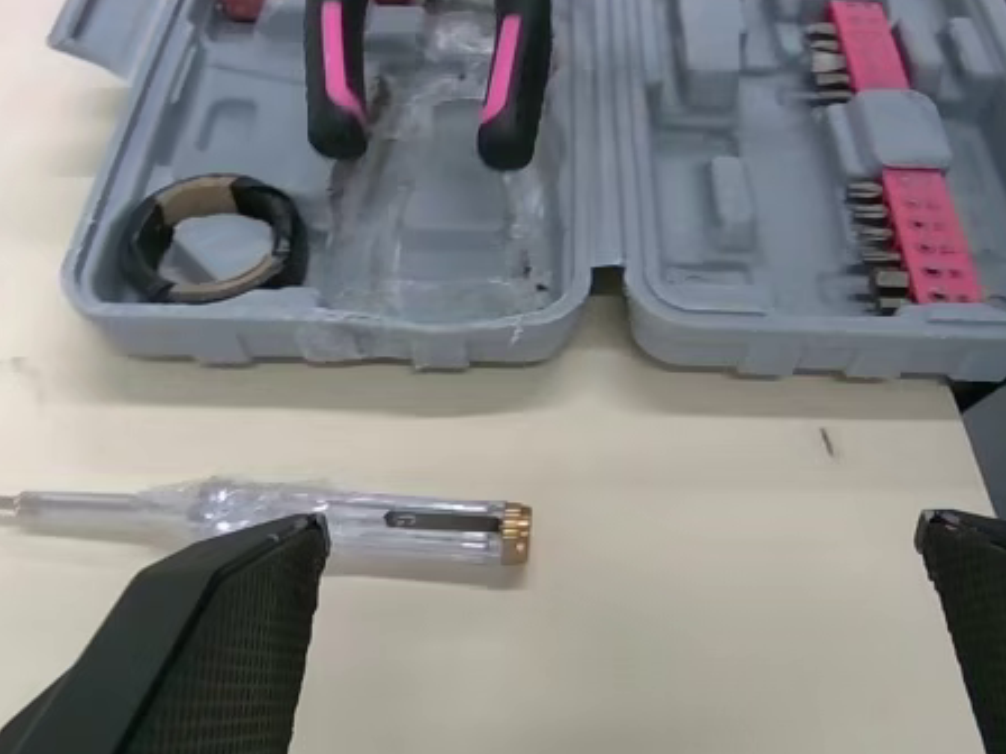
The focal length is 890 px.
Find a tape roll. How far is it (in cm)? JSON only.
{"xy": [223, 194], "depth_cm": 21.9}
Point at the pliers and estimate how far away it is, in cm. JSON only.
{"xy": [510, 81], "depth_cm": 19.1}
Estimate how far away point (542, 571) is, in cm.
18.9
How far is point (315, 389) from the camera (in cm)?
21.0
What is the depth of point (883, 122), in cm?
23.4
